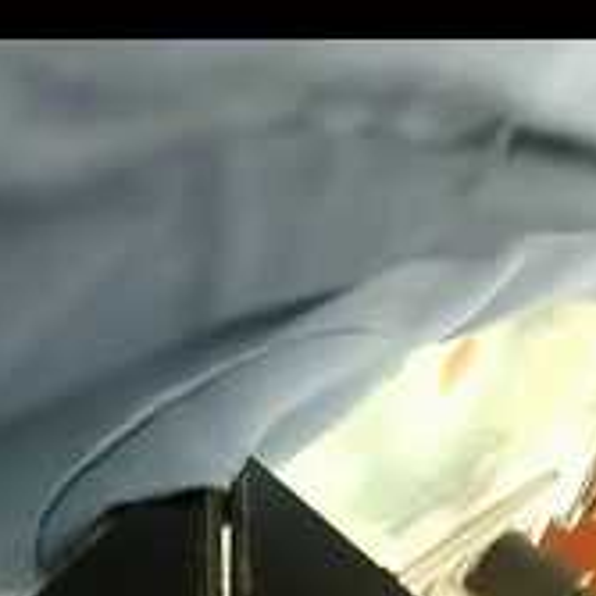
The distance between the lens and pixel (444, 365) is 47 cm.
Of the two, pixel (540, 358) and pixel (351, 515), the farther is pixel (540, 358).
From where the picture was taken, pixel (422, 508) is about 56 cm away.
